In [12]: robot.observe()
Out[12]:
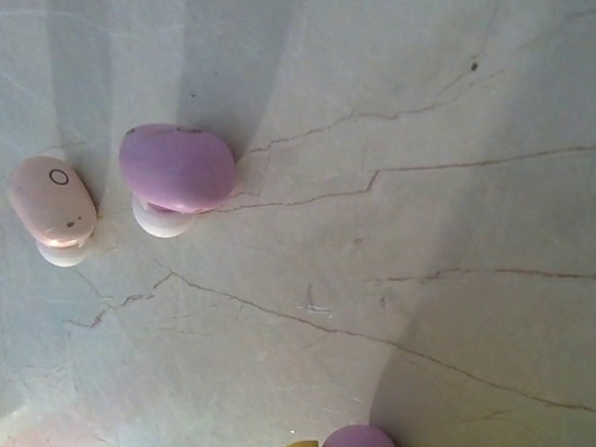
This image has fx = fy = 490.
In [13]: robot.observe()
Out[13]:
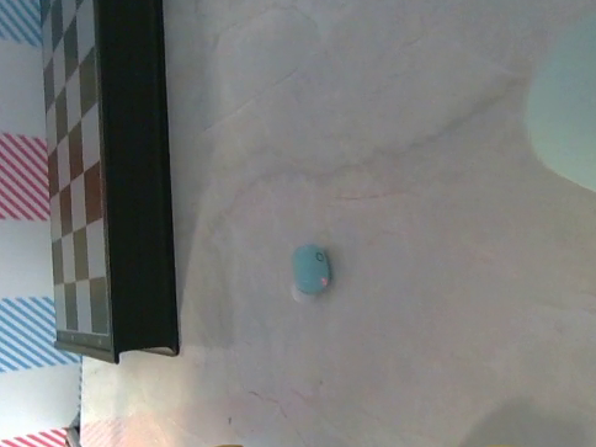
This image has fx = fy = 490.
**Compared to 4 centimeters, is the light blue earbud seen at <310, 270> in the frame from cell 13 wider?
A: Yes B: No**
B

